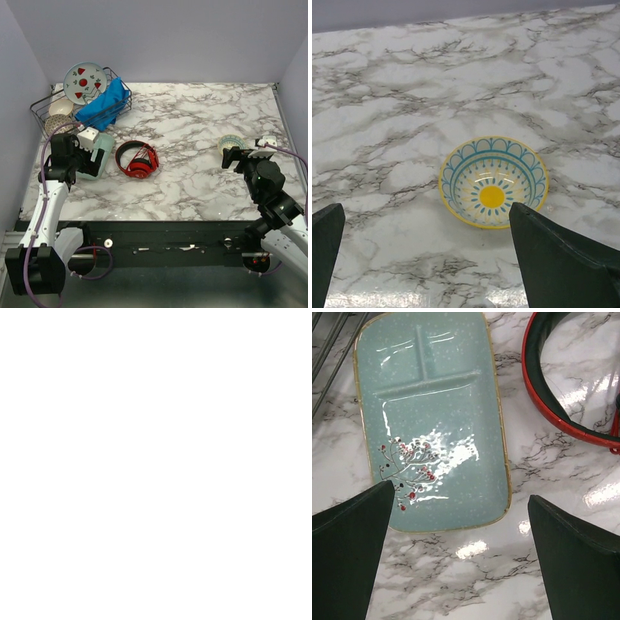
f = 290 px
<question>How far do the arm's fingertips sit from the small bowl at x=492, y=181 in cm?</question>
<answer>24.7 cm</answer>
